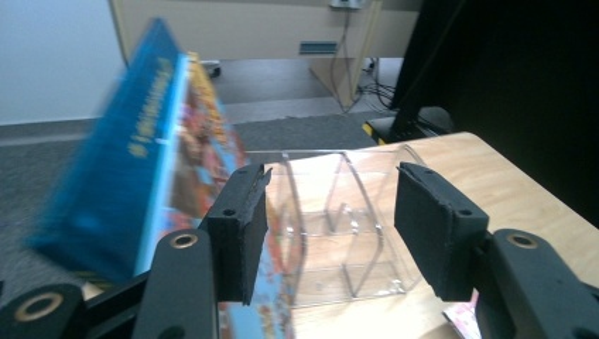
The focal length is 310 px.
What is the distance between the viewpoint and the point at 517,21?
130.3cm

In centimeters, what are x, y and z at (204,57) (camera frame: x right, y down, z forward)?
(-43.7, -51.3, 140.0)

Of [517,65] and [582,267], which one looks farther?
[517,65]

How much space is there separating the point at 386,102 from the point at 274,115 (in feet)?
2.56

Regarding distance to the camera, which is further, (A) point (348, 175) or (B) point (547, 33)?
(B) point (547, 33)

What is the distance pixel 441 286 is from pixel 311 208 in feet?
1.35

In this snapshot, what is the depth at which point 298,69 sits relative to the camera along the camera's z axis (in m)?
2.18

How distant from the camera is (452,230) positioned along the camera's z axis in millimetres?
73

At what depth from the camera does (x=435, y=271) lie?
79 mm

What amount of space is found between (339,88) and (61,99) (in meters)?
1.37

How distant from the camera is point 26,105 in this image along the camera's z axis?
1.22 metres

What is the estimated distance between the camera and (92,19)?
1114 millimetres

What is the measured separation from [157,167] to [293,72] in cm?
209.3

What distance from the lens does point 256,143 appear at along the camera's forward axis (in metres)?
1.51

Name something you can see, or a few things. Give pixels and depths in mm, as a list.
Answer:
- book (141, 163): 146 mm

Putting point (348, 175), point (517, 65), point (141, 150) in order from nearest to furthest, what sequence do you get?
point (141, 150) → point (348, 175) → point (517, 65)

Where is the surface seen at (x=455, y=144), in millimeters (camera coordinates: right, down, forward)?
(355, -54, 691)

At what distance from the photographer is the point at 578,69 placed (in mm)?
1110
